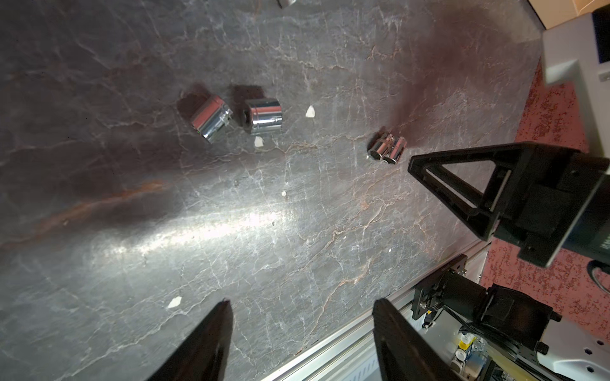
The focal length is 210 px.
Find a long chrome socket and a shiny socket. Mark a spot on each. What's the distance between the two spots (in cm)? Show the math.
Long chrome socket: at (384, 143), depth ≈ 21.0 cm
Shiny socket: at (213, 115), depth ≈ 11.7 cm
Difference in the image plane ≈ 12.9 cm
Depth difference = 21.0 - 11.7 = 9.3 cm
Total distance = √(difference in the image plane² + depth difference²) = √(12.9² + 9.3²) = 15.9 cm
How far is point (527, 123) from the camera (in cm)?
53.2
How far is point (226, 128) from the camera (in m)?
0.136
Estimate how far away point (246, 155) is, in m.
0.148
